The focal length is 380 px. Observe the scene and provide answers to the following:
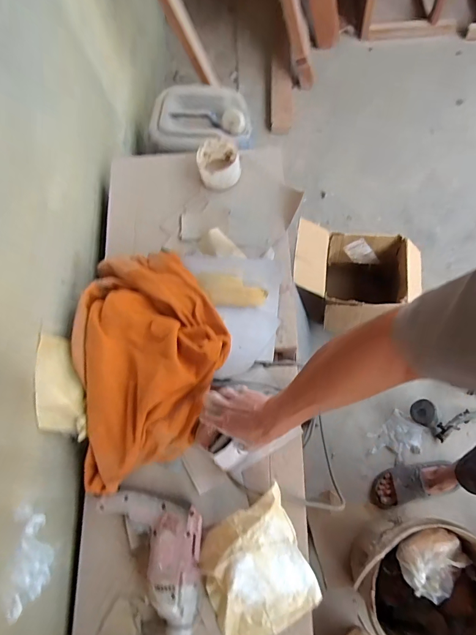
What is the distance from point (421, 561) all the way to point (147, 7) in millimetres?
1950

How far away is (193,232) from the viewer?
912 mm

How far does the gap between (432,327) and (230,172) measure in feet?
2.395

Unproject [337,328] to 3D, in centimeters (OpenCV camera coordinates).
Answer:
(33.3, 5.0, 121.0)

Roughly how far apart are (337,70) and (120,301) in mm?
1482

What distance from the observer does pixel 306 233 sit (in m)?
1.143

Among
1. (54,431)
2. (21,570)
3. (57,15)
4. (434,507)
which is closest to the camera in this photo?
(21,570)

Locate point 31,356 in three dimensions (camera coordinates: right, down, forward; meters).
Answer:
(-0.335, 0.076, 0.667)

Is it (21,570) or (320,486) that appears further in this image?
(320,486)

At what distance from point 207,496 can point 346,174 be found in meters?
1.292

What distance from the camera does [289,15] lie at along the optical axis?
5.114 feet

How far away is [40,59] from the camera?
837mm

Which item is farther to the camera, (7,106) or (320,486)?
(320,486)

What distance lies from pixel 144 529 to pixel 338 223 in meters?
1.213

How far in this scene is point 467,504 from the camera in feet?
3.502

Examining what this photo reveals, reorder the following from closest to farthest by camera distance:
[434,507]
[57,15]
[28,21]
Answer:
1. [28,21]
2. [57,15]
3. [434,507]

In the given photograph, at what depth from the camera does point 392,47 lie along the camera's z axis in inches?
65.07

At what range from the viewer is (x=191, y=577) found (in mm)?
585

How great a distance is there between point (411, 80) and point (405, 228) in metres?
0.647

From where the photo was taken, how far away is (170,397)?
0.634 m

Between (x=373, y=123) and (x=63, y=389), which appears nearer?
(x=63, y=389)

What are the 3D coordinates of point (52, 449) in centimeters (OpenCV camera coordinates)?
(-32.5, 24.7, 69.3)

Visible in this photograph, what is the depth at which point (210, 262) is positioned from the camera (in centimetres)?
82.1
